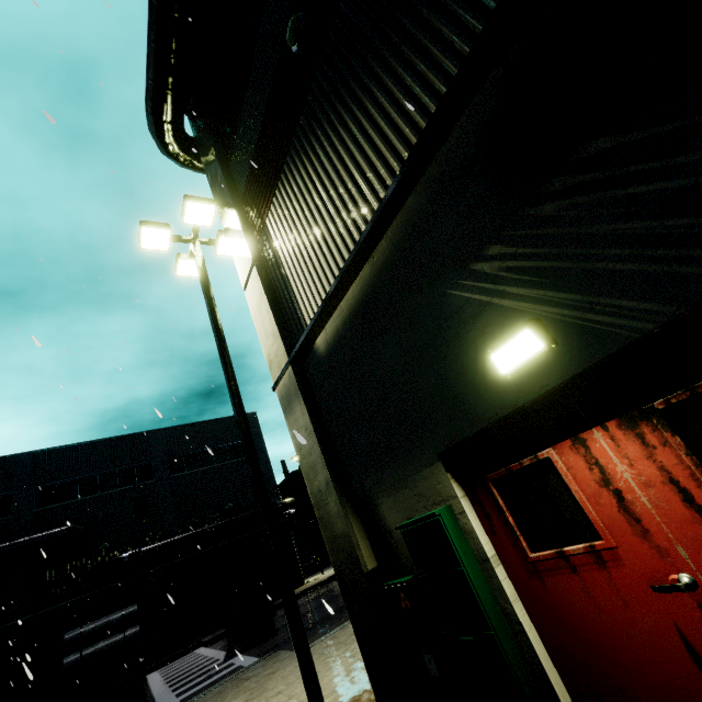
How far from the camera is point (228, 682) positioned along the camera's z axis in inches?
358

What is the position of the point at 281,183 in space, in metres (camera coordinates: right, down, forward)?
(-1.28, -3.07, 6.43)

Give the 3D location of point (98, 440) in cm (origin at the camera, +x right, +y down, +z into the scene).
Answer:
(-1914, 677, 2658)

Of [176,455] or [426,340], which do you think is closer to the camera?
[426,340]

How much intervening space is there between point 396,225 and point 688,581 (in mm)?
3837

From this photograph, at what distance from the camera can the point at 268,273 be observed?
7.18 m

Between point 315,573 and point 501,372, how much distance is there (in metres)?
41.3

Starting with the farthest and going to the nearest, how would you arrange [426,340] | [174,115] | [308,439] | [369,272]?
1. [174,115]
2. [308,439]
3. [369,272]
4. [426,340]

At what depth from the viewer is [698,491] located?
222cm

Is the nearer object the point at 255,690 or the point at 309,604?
the point at 255,690

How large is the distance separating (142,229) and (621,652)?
10258 millimetres

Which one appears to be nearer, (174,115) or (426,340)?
(426,340)

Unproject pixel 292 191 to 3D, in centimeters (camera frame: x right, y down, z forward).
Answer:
(-102, -278, 611)

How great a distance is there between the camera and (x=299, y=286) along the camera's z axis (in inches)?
241

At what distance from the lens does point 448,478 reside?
3727 millimetres

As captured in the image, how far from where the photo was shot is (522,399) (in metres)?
3.00

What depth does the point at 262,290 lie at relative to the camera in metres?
6.98

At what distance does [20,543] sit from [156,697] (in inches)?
597

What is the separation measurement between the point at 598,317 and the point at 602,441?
0.93 metres

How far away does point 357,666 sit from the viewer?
250 inches

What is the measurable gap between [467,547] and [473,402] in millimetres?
1490

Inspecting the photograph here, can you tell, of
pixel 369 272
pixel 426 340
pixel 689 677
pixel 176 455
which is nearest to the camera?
pixel 689 677

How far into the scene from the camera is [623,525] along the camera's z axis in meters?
2.56
